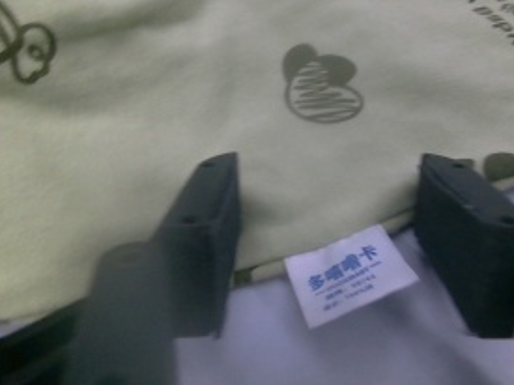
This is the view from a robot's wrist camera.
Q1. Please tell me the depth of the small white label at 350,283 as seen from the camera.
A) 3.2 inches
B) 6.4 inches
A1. A)

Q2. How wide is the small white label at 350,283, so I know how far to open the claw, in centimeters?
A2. 1.4 centimeters.

